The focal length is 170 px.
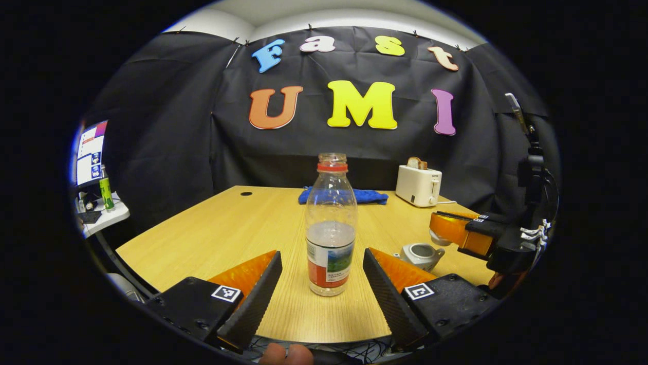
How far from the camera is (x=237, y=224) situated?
1.222 feet

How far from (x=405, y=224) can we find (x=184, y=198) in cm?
96.3

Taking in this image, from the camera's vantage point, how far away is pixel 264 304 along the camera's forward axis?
7.6 cm

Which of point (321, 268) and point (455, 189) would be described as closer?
point (321, 268)

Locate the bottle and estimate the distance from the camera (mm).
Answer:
(331,229), 156 mm

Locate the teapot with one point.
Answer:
[420, 254]

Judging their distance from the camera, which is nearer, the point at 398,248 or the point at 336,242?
the point at 336,242

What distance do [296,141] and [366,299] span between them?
724mm

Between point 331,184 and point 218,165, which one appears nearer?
point 331,184

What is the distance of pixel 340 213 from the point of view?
156 mm

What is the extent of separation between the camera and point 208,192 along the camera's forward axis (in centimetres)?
76.2

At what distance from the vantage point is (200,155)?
68.9 cm

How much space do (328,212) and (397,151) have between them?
67.6 centimetres

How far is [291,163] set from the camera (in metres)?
0.761

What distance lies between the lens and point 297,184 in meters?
0.783

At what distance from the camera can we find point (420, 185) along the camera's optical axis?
52.4cm

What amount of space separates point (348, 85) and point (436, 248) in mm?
816

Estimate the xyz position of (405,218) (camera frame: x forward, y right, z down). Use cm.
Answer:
(45.8, 25.4, 12.5)

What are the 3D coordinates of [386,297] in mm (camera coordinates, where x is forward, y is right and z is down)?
(76, 41, 84)
